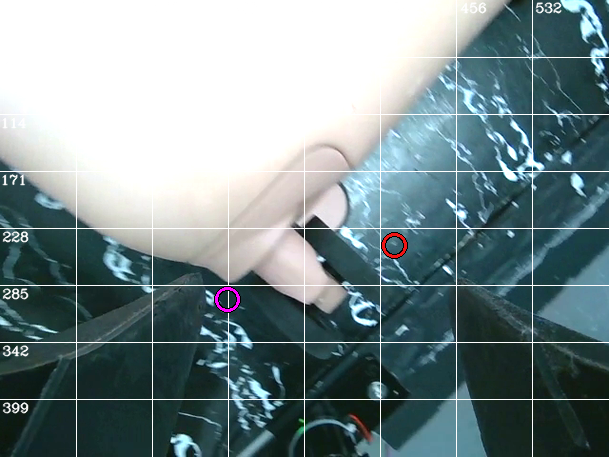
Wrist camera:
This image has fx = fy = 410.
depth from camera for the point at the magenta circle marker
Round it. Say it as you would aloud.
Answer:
thirty-eight centimetres
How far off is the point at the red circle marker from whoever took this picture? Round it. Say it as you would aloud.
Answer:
thirty-nine centimetres
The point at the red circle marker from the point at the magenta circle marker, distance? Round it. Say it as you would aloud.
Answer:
sixteen centimetres
